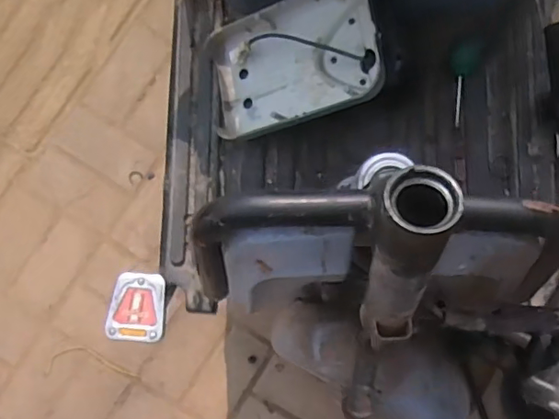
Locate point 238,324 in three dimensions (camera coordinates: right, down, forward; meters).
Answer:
(-0.077, 0.225, 1.057)

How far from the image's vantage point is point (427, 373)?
2.673 ft

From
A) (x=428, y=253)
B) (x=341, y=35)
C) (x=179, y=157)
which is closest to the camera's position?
(x=428, y=253)

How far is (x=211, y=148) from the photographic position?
2.606ft

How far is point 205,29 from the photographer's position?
0.815m

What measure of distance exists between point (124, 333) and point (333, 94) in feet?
1.300

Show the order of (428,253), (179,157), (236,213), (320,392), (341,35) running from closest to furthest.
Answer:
(428,253) < (236,213) < (341,35) < (179,157) < (320,392)

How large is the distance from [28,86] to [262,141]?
1.953ft

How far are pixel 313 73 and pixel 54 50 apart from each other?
636 mm

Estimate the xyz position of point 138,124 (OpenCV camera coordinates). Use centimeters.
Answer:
(-27.2, -16.6, 110.2)

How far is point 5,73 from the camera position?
1122mm

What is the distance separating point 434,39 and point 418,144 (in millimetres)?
150

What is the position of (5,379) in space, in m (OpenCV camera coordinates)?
(-0.513, 0.325, 1.080)

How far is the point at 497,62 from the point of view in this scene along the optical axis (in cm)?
76.9

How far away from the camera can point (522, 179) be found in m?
0.749

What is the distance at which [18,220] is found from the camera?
3.599 ft

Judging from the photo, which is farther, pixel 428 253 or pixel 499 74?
pixel 499 74

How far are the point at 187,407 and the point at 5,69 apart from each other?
2.446 ft

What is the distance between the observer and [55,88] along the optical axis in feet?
3.672

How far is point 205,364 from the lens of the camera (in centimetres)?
106.0

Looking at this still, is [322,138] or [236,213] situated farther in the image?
[322,138]

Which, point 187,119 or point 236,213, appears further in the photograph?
point 187,119

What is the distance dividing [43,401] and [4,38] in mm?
705
